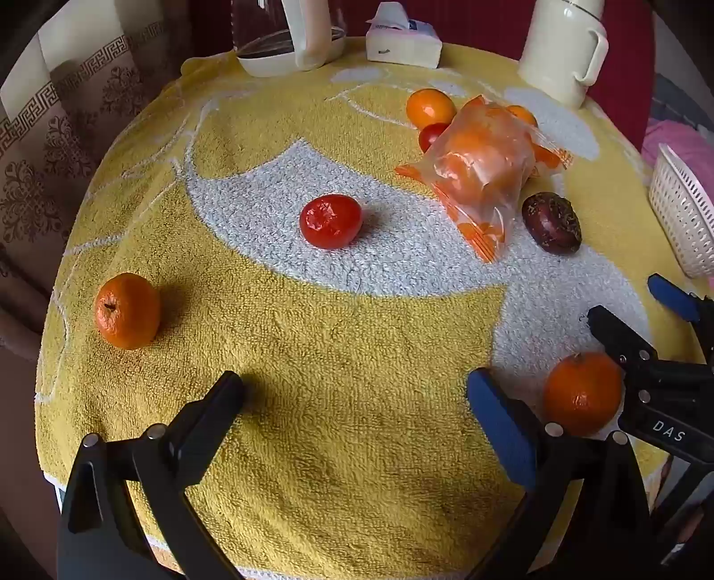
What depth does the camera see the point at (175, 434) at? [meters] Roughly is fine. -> 0.06 meters
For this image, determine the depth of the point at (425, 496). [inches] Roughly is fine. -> 3 inches
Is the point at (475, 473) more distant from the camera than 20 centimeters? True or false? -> False
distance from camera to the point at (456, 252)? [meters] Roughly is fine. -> 0.13 meters
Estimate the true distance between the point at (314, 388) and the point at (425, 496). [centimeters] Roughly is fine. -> 6 centimeters
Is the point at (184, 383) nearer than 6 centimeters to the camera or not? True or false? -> False
